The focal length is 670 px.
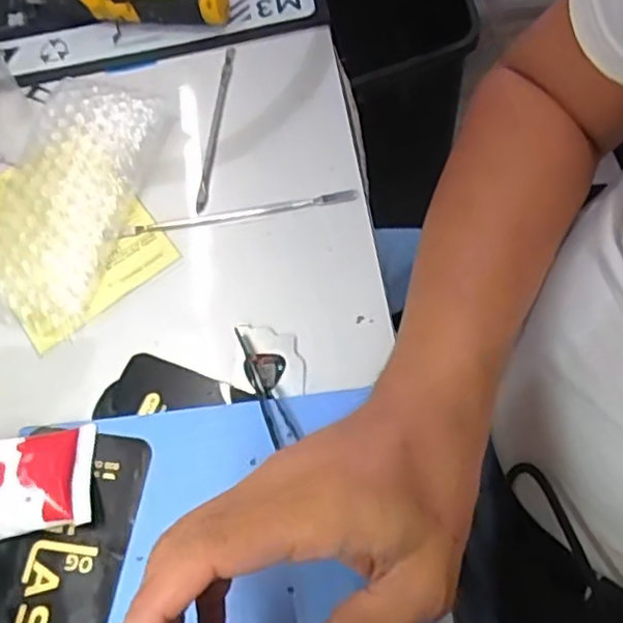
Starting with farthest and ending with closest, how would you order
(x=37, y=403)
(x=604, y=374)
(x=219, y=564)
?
(x=37, y=403) > (x=604, y=374) > (x=219, y=564)

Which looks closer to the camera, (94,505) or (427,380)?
(427,380)

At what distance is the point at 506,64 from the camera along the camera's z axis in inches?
14.81

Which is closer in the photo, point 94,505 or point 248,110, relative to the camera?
point 94,505

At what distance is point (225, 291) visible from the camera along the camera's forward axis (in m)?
0.416

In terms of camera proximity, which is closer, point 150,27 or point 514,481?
point 514,481

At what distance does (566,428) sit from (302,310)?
16.6 cm

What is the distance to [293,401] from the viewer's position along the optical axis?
381 millimetres

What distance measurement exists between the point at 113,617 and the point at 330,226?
24.6 cm

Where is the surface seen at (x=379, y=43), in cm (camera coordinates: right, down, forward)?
(11.6, -45.7, 111.8)

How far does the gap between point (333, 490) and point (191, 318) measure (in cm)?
20.3

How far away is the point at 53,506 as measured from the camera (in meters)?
0.356

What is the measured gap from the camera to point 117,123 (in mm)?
458

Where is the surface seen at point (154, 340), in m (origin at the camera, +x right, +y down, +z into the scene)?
(-0.094, 0.017, 0.414)

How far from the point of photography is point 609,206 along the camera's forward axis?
0.395 meters

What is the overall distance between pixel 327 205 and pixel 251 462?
0.554 feet

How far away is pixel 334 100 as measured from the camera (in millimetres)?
478

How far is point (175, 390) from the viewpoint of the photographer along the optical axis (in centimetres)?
40.2

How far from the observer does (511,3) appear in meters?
1.463

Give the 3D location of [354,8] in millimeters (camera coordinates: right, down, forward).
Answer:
(68, -483, 1048)

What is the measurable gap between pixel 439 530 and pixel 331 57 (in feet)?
1.153

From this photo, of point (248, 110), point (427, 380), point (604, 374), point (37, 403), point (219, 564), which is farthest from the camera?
point (248, 110)

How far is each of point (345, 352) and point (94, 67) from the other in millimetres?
311
